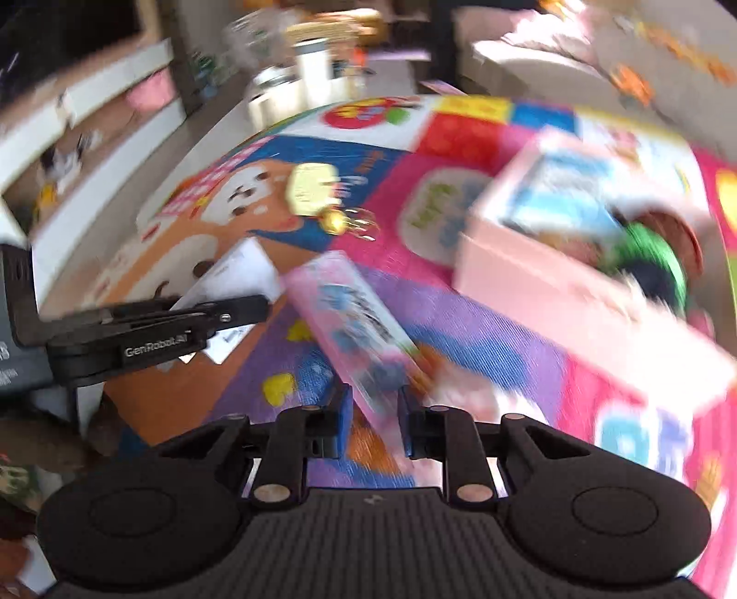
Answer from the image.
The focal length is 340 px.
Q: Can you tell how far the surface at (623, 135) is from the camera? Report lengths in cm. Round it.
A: 33 centimeters
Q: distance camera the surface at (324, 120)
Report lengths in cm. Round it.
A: 43 centimeters
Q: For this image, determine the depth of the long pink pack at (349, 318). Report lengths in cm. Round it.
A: 20 centimeters
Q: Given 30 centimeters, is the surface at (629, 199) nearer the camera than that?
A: yes
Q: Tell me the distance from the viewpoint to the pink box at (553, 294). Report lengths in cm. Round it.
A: 17 centimeters
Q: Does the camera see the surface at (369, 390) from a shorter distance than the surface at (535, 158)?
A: yes
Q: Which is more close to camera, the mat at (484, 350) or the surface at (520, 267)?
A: the surface at (520, 267)
